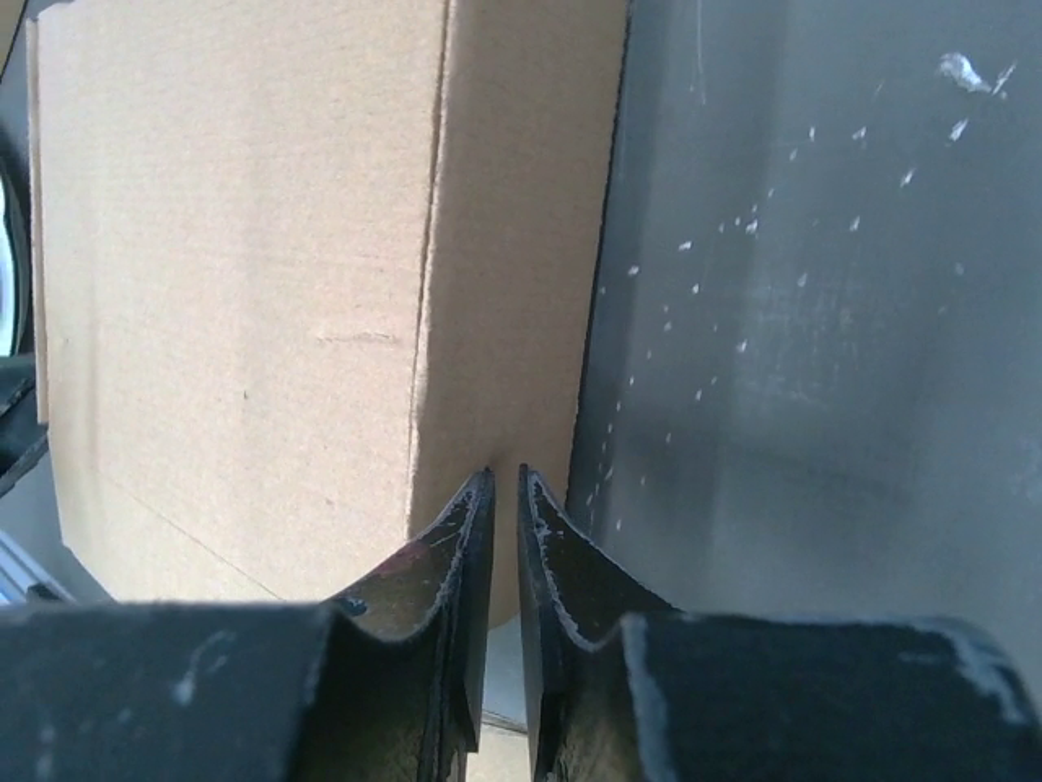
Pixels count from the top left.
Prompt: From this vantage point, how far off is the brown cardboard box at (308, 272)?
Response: 0.162 m.

